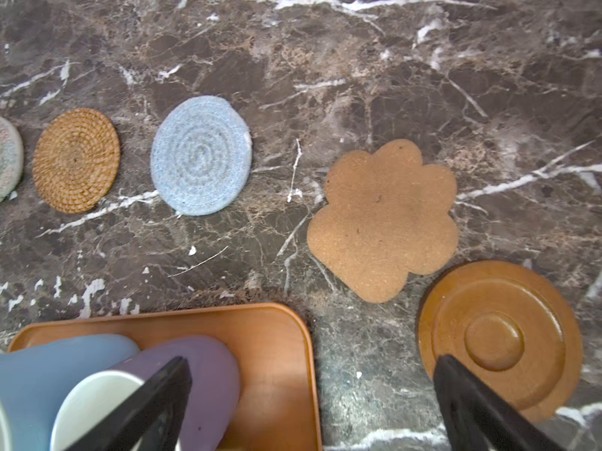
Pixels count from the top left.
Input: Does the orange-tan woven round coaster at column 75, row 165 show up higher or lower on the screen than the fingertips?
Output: higher
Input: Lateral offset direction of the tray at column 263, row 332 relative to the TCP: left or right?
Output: left
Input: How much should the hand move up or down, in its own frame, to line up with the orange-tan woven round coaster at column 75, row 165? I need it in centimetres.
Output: up by 2.1 centimetres
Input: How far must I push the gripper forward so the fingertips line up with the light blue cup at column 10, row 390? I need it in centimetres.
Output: 2.9 centimetres
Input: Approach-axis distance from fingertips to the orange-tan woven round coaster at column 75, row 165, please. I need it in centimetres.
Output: 20.6 centimetres
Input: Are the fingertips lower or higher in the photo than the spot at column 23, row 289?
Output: lower
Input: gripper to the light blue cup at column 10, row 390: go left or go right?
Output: left
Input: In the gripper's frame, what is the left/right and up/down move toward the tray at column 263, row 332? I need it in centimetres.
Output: left by 3.8 centimetres, then down by 9.0 centimetres
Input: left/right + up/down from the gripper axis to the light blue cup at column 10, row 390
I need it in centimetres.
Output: left by 16.9 centimetres, then down by 5.6 centimetres
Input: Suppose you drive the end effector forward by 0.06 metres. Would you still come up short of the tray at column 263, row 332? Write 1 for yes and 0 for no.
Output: 1
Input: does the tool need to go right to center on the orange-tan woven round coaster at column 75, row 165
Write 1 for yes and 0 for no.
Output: 0
